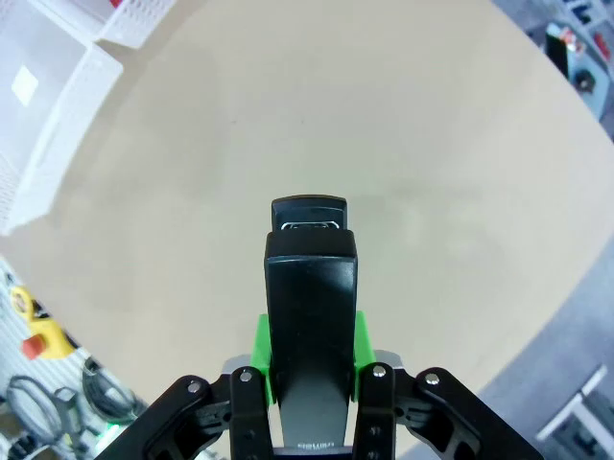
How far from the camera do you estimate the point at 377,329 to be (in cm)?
32.7

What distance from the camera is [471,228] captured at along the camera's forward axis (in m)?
0.298

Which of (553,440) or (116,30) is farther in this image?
(553,440)

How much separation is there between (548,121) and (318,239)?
0.301 meters

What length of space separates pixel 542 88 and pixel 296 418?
34.6cm

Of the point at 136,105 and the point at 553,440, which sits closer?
the point at 136,105

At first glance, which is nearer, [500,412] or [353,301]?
[353,301]

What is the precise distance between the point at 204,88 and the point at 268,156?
89 mm

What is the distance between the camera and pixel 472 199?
29.2cm

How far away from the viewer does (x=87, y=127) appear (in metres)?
0.304

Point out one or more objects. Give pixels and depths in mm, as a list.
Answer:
- black stapler (310,287): 106 mm

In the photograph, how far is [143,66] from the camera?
0.288m

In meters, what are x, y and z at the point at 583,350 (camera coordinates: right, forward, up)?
(1.333, 1.236, -0.547)

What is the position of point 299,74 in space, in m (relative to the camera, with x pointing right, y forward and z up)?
(-0.007, 0.281, 0.142)

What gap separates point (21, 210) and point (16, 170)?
0.349 ft

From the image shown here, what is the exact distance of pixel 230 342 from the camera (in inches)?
13.49

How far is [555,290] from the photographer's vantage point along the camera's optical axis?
0.995ft

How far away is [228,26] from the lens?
275 millimetres
